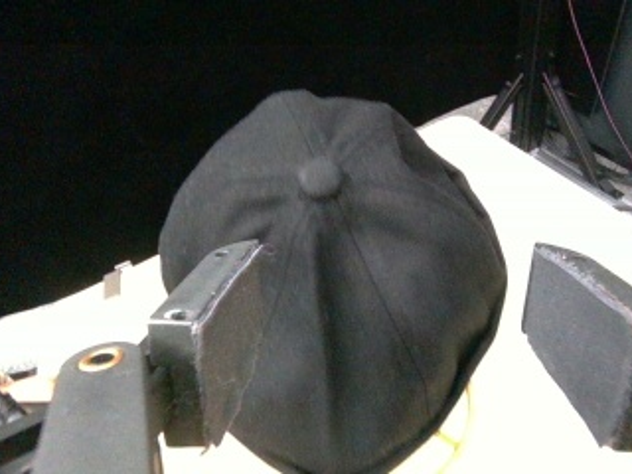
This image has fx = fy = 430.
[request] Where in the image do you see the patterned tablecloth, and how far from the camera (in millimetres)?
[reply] patterned tablecloth not visible
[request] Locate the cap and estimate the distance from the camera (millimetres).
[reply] x=338, y=287, 163 mm
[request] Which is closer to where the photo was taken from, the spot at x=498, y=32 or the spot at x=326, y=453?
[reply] spot at x=326, y=453
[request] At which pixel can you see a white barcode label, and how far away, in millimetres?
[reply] no white barcode label in this image
